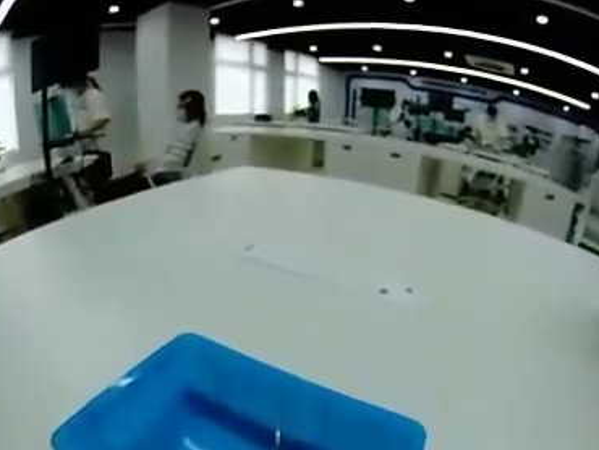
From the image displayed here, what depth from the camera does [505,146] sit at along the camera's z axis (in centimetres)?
431.4

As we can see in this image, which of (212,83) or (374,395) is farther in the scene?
(212,83)

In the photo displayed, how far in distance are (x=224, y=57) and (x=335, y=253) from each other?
5.537 m

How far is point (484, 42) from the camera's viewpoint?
4.055 m

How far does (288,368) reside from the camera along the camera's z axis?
0.848ft

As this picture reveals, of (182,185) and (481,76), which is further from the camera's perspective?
(481,76)

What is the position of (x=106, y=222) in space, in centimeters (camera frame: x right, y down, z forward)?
(-37.4, -1.9, 59.5)

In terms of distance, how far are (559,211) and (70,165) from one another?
316.5cm

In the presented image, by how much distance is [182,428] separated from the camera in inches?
7.38

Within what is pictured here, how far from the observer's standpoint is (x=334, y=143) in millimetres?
2720

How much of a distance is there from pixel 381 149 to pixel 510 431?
2.474 metres

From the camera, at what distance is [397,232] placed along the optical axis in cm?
59.0

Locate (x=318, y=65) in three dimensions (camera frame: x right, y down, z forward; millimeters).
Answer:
(398, -3081, 6064)

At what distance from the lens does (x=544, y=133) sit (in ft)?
14.601

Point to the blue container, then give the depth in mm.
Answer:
[220,407], 204 mm

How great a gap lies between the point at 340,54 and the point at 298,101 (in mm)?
1229

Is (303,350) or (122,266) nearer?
(303,350)

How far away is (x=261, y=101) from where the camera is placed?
5.795m
